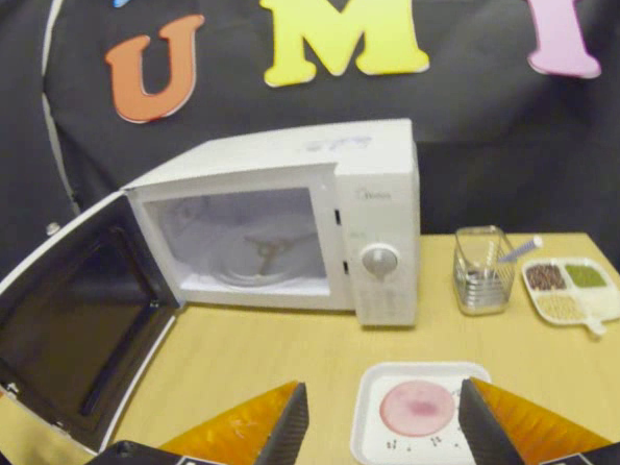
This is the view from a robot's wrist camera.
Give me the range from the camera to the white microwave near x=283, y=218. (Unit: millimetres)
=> 677mm
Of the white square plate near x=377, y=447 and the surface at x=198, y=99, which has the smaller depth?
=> the white square plate near x=377, y=447
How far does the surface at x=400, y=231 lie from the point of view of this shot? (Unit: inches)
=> 13.7in
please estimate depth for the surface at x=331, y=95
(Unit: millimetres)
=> 676mm
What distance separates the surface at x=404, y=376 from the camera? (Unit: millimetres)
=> 356mm
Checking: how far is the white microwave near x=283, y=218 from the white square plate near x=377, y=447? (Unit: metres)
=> 0.506m
